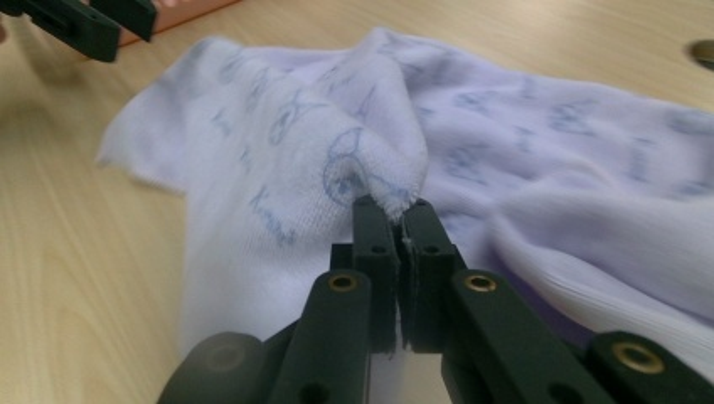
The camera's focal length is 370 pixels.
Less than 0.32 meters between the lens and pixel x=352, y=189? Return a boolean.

true

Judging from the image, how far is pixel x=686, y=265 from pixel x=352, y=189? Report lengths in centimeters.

11.6 centimeters

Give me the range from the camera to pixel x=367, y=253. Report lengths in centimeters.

7.9 centimeters

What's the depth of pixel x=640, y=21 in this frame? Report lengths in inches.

12.2 inches

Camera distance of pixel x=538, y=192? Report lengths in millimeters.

172 millimeters

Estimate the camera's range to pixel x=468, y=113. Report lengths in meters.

0.223 meters

